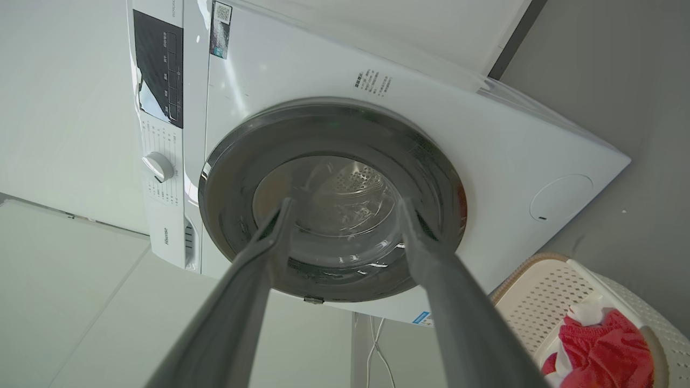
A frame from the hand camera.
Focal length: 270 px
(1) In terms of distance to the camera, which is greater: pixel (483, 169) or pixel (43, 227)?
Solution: pixel (43, 227)
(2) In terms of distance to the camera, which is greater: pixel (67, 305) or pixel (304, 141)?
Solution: pixel (67, 305)
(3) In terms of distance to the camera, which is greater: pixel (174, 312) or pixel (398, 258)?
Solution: pixel (174, 312)
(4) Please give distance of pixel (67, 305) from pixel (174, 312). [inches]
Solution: 17.1 in
